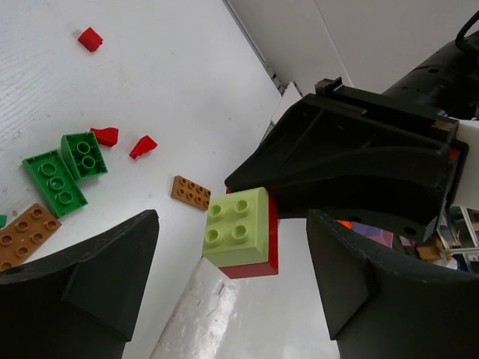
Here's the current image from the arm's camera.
Can you tell how far the green brick located at x=236, y=233 is from the camera?
=> 15.6 cm, roughly.
Give the horizontal offset in the image from the fingertips to the green brick located at x=236, y=233.
=> From here, 0.3 cm to the right.
